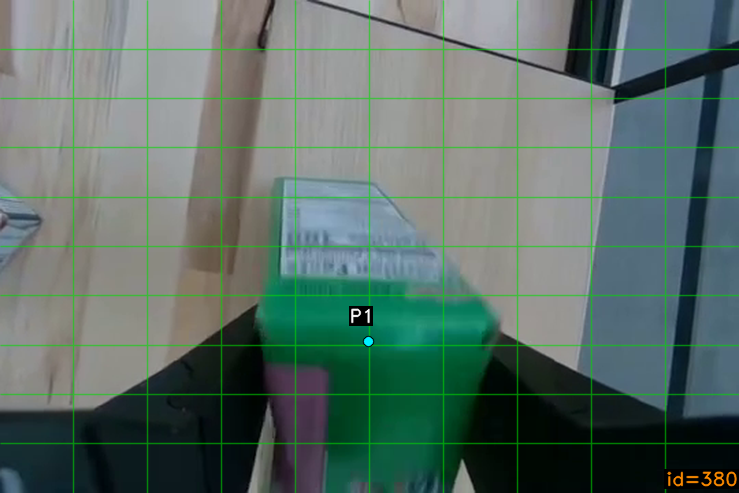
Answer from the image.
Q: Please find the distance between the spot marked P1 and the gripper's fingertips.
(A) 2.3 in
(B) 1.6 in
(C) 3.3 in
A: B
